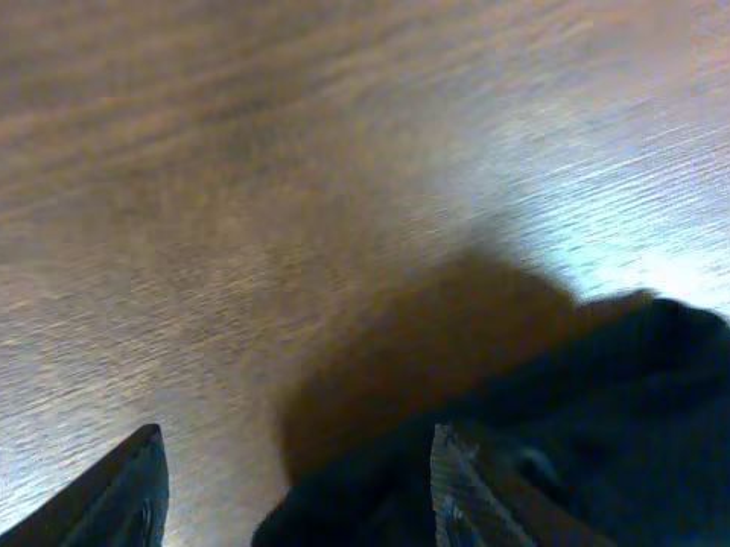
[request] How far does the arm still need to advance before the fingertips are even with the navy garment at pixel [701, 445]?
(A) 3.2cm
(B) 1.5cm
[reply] (A) 3.2cm
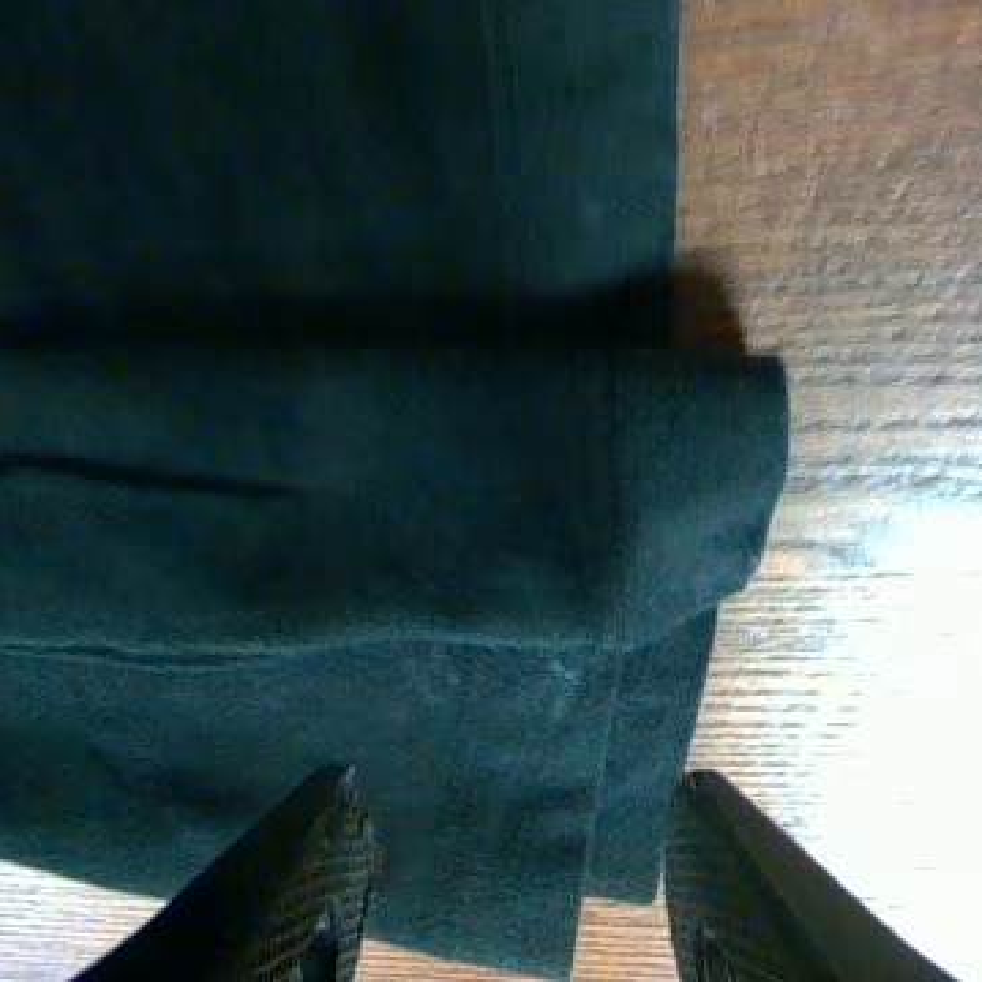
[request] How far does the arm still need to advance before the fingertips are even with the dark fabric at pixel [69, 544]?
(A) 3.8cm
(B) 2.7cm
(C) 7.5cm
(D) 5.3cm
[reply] (D) 5.3cm
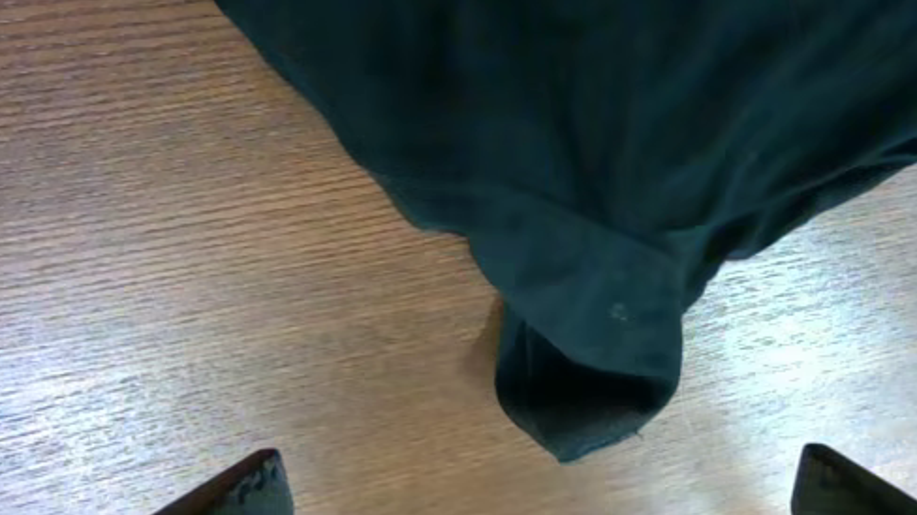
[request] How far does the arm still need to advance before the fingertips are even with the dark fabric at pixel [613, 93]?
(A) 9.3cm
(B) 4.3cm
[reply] (A) 9.3cm
